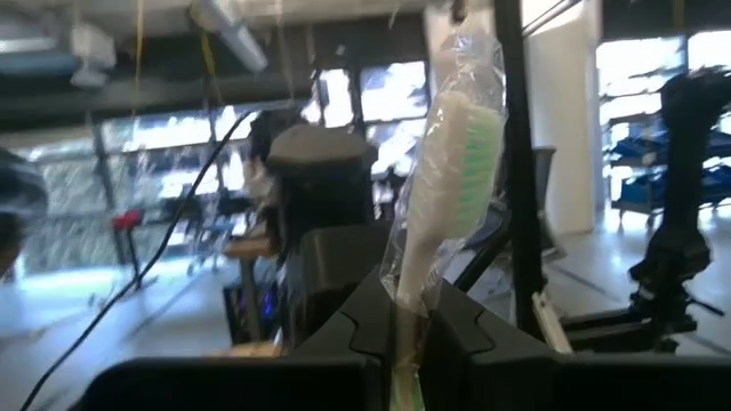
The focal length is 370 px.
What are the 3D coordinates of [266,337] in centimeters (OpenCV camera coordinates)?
(-52.2, 66.3, 190.4)

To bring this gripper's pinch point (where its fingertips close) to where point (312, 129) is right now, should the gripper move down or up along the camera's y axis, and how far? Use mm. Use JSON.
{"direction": "up", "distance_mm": 71}

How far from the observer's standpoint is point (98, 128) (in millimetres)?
4035

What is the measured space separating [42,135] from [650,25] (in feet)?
22.389

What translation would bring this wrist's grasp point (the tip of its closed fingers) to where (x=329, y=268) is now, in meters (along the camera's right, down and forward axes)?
(-0.026, 0.006, 0.046)

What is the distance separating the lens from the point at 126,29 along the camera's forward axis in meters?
3.877

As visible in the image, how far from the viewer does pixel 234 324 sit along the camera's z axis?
7.310ft

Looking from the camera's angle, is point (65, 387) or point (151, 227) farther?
point (151, 227)

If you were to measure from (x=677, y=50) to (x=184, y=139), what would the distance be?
5.490m

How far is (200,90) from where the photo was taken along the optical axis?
4.056 meters

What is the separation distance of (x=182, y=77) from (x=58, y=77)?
1320mm

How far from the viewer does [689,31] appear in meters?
4.059

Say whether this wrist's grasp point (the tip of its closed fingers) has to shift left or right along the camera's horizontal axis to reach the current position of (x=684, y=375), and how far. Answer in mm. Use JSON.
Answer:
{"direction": "right", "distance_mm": 21}

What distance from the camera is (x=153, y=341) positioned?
264.6cm

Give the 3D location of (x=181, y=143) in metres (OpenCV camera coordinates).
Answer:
(-2.071, -0.729, 4.081)

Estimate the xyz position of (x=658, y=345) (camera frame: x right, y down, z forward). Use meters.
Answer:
(0.477, 0.224, 0.600)

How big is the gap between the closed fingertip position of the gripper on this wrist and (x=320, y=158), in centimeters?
10.9

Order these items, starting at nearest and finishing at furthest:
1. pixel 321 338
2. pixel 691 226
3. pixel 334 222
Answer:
pixel 321 338
pixel 334 222
pixel 691 226

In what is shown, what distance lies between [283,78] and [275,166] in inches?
166.14

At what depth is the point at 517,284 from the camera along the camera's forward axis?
1.920 feet

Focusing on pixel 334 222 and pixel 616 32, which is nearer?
pixel 334 222

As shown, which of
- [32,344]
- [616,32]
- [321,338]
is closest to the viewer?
[321,338]

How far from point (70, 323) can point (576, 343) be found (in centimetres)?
392.1

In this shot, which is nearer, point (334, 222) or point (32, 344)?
point (334, 222)

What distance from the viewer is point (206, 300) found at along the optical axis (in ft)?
10.784

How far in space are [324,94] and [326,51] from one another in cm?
53.5

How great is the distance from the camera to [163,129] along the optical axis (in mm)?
4064
